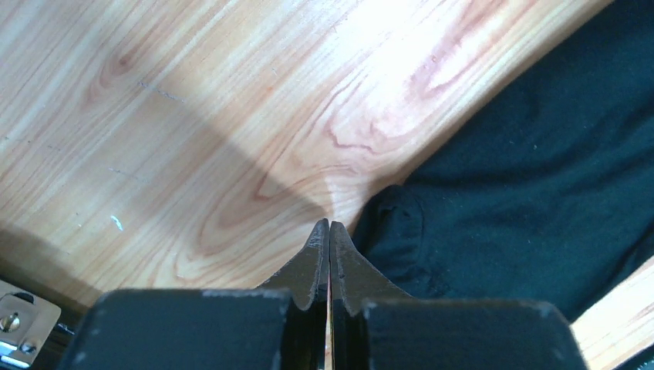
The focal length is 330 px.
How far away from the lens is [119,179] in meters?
0.128

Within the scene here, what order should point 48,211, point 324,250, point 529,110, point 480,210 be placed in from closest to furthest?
1. point 324,250
2. point 48,211
3. point 529,110
4. point 480,210

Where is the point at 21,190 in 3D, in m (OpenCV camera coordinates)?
(-0.114, 0.001, 0.121)

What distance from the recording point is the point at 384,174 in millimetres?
154

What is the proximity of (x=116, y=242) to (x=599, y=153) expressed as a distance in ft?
0.766

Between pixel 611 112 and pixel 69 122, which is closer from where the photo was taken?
pixel 69 122

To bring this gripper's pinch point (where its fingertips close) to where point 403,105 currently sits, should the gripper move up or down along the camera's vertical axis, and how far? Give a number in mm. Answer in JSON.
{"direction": "up", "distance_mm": 52}

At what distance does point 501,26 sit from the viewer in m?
0.133

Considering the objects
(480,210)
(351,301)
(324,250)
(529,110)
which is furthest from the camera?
(480,210)

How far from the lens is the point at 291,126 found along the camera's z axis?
13.3cm

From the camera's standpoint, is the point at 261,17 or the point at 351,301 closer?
the point at 351,301

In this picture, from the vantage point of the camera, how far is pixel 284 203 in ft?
0.490

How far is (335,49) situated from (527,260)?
6.66 inches

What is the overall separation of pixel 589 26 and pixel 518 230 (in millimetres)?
103

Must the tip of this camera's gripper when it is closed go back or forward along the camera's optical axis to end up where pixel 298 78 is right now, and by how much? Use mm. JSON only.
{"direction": "back", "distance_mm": 24}

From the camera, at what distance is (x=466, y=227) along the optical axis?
17.6cm

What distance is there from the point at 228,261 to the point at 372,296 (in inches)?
4.06

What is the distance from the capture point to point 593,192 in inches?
7.21

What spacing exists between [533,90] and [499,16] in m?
0.038

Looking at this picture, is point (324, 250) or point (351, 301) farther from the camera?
point (324, 250)

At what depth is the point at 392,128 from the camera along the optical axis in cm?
14.4

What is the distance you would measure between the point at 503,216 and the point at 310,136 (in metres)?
0.115

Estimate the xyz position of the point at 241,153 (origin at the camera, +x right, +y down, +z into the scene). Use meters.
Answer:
(-0.037, -0.014, 0.134)

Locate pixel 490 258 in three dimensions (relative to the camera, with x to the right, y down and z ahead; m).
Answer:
(0.091, 0.041, 0.192)

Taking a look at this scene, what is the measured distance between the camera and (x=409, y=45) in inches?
5.06

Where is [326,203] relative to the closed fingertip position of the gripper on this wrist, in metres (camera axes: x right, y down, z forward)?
(-0.002, -0.011, 0.005)

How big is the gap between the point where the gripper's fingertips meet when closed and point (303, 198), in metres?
0.018
